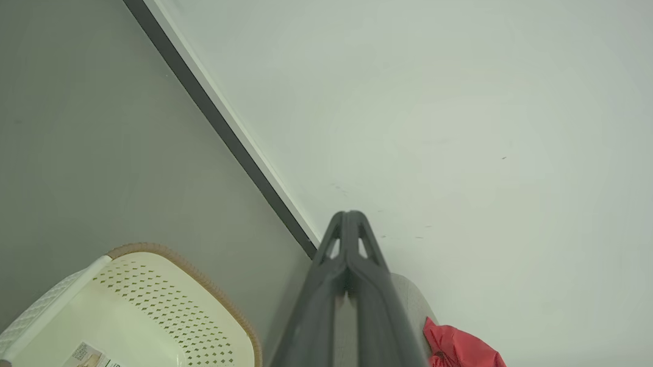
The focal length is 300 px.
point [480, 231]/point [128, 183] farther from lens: point [480, 231]
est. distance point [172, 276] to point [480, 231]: 69.5 centimeters
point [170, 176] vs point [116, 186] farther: point [170, 176]
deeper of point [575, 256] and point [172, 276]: point [575, 256]
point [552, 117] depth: 56.0 centimeters
